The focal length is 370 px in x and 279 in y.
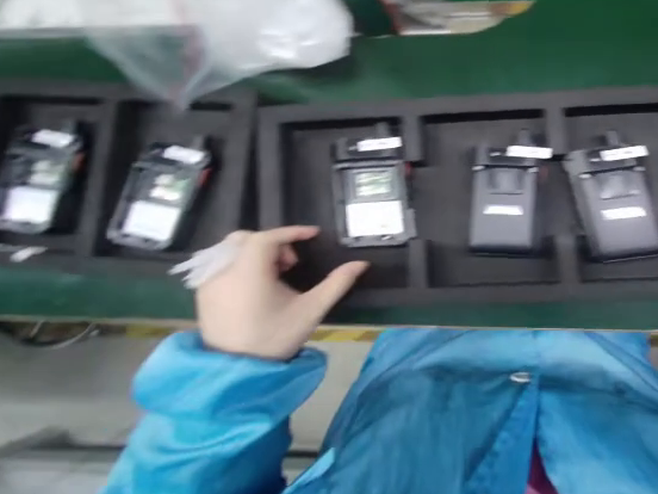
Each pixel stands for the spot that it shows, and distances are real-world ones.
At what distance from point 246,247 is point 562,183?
9.25 inches

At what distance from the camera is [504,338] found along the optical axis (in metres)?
0.328

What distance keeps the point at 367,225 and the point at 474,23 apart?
265mm

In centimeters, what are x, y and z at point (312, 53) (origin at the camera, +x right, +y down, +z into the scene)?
(-1.2, -19.4, 30.2)

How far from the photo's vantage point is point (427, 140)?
0.306 meters

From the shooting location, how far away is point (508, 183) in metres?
0.256

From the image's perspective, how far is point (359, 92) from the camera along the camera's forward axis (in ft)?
1.237

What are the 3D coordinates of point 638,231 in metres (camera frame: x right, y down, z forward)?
(0.220, -0.013, 0.217)

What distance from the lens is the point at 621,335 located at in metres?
0.343

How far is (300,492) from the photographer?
22.9 cm

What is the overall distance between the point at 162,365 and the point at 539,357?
27.4 centimetres

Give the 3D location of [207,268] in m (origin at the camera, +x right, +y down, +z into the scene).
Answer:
(-0.071, 0.017, 0.293)

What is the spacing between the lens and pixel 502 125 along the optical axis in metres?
0.281

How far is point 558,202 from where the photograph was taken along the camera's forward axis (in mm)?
250

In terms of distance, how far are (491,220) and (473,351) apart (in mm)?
165

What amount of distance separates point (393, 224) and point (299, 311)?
10.8cm

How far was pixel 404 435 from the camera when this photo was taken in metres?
0.234
